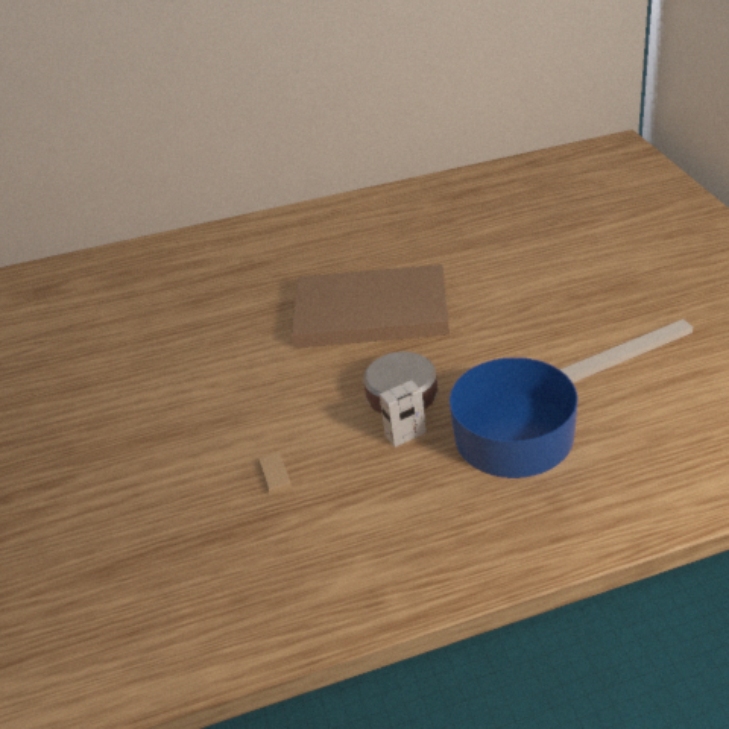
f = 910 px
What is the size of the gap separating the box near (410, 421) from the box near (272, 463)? 116 millimeters.
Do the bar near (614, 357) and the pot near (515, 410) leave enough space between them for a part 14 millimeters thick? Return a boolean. True
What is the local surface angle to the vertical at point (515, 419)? 90 deg.
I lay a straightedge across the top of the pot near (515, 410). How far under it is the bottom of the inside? 53 millimeters.
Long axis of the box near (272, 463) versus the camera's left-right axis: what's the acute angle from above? 73 deg.
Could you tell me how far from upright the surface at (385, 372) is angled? 90 deg.
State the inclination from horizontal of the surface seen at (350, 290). 0 deg.
